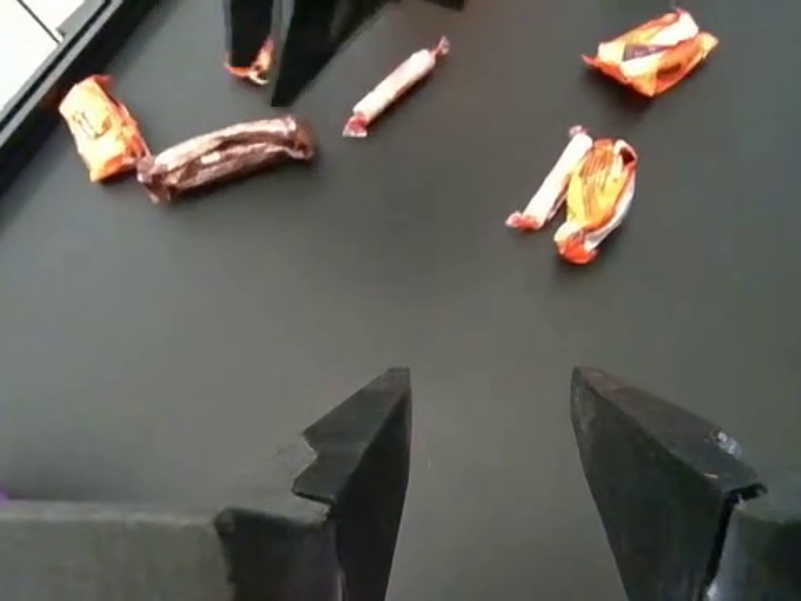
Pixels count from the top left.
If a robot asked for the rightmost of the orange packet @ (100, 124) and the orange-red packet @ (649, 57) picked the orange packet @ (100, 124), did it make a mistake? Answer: yes
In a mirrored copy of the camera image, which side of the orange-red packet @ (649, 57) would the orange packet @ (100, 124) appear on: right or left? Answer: right
